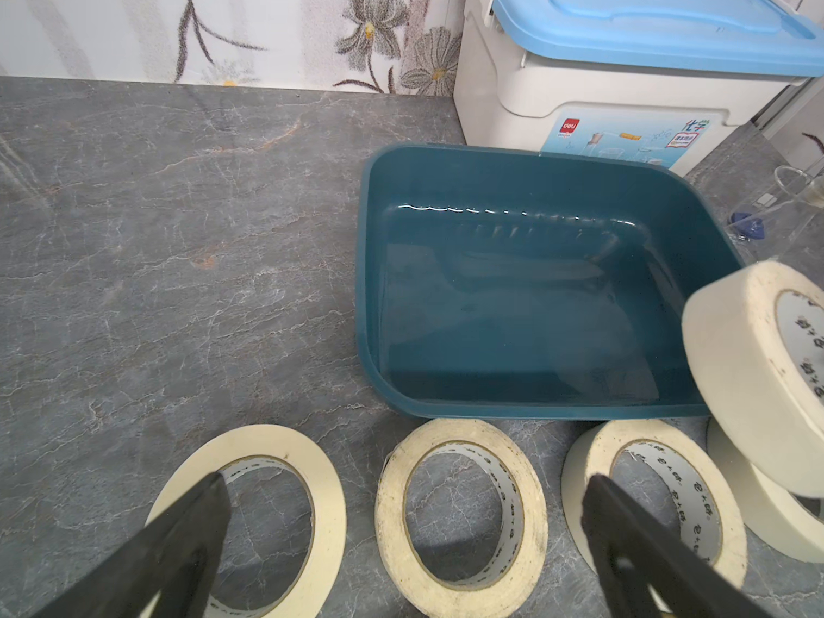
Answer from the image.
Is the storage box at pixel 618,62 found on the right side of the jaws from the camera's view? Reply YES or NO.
YES
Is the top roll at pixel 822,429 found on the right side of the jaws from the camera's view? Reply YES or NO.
YES
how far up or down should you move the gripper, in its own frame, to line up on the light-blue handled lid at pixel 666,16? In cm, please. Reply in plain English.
The TCP, moving up or down in the tool frame to center on the light-blue handled lid at pixel 666,16, needs to go 14.4 cm up.
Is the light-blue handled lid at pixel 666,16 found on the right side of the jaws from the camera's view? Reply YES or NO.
YES
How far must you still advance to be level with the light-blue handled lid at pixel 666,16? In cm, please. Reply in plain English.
The gripper's remaining advance to be level with the light-blue handled lid at pixel 666,16 is 32.8 cm.
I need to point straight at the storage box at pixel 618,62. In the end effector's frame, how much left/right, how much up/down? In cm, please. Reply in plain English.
The in-plane displacement from the gripper axis to the storage box at pixel 618,62 amounts to 17.6 cm right and 10.8 cm up.
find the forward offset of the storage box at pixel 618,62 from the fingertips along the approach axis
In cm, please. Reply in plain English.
For the fingertips to be even with the storage box at pixel 618,62, the arm must advance 27.7 cm.
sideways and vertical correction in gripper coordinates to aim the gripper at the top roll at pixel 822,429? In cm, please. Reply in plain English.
The sideways and vertical offset from the gripper's axis to the top roll at pixel 822,429 is 19.9 cm right and 4.5 cm down.
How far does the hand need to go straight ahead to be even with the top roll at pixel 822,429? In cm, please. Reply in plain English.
For the fingertips to be even with the top roll at pixel 822,429, the arm must advance 6.2 cm.
